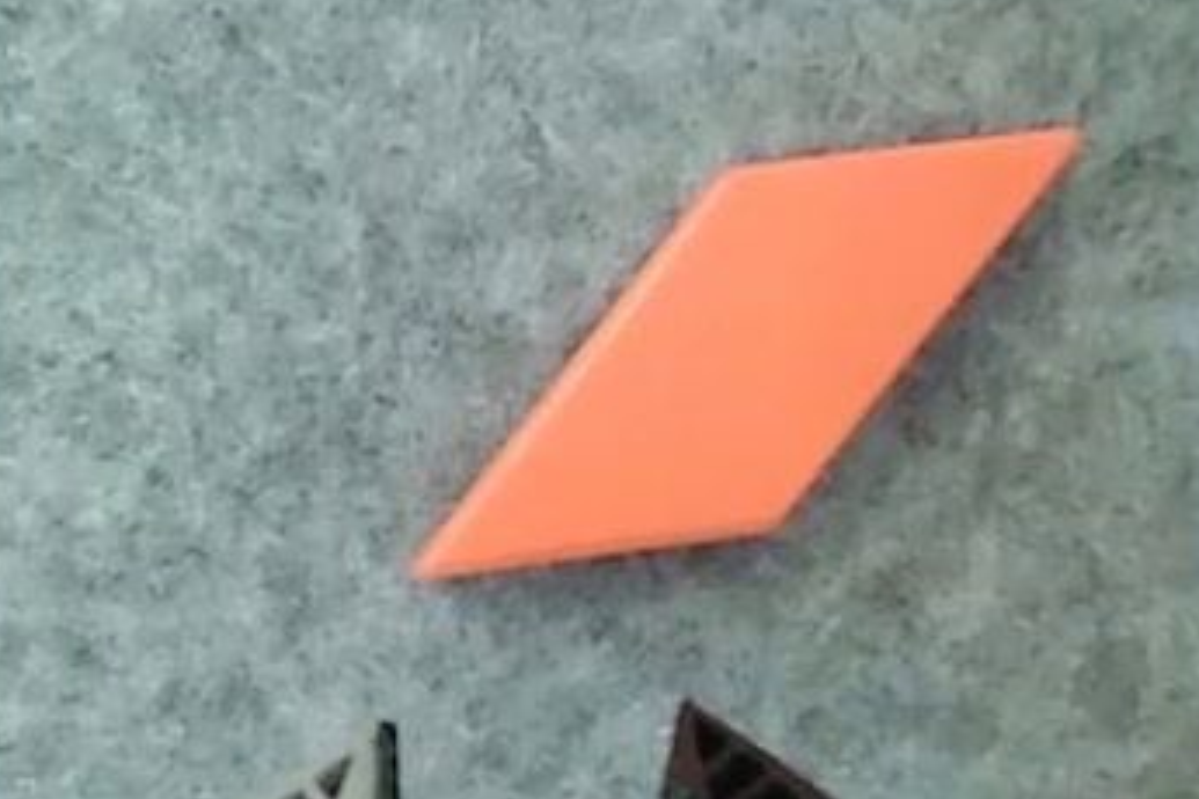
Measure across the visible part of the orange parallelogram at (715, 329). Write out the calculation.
Real span ≈ 2.6 cm
Edges: (640, 269), (850, 436)
Apparent span = √((850 - 640)² + (436 - 269)²) = 268 px
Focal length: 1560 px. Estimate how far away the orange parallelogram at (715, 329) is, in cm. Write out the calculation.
Depth = focal length · real span / apparent span = 1560 · 2.6 / 268 = 15.1 cm
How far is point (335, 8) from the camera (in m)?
0.152
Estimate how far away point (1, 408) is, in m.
0.153
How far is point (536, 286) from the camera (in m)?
0.155
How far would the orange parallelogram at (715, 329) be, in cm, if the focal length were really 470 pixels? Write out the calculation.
Depth = focal length · real span / apparent span = 470 · 2.6 / 268 = 4.6 cm
